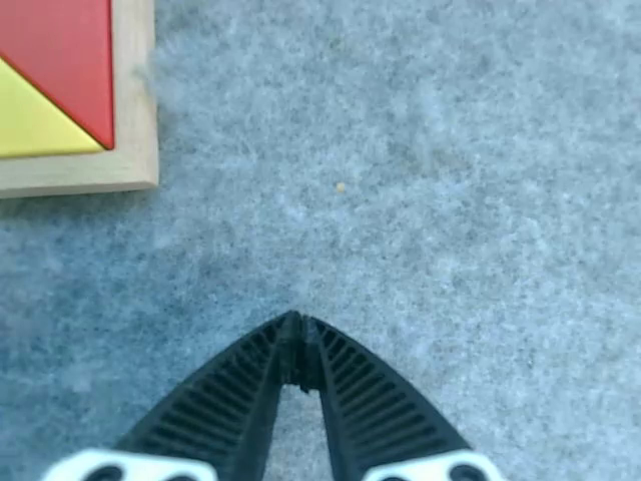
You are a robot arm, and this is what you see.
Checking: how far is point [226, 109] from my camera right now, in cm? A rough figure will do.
14 centimetres

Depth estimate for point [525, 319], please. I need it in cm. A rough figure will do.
14 centimetres

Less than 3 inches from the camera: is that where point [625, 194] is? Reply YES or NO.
NO

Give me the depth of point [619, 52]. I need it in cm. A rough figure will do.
15 centimetres

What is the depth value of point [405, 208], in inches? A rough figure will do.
5 inches

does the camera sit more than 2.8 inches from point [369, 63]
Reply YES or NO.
YES

